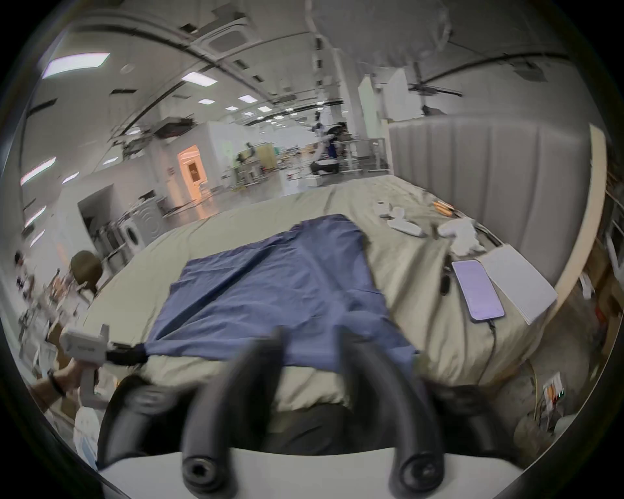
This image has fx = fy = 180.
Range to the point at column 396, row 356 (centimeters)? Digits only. 20.3
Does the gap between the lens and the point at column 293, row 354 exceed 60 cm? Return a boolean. False
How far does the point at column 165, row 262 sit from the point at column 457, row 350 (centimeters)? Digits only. 108.2
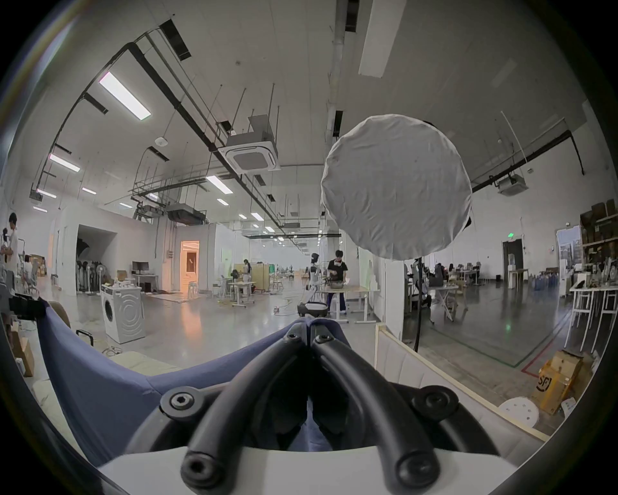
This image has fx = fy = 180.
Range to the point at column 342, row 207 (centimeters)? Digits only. 102.3
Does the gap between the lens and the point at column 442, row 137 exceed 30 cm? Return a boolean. True
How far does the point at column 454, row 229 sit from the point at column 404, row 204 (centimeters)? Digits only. 28.7
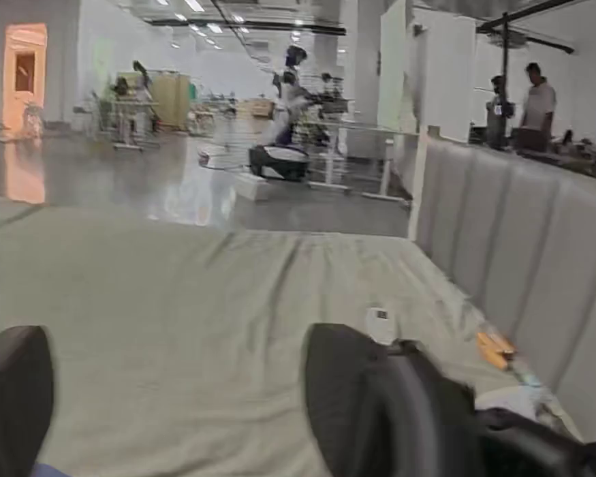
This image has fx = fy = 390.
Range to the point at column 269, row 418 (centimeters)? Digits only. 53.3
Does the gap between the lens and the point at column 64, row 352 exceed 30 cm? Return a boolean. True
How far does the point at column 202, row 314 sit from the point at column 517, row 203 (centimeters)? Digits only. 72.2
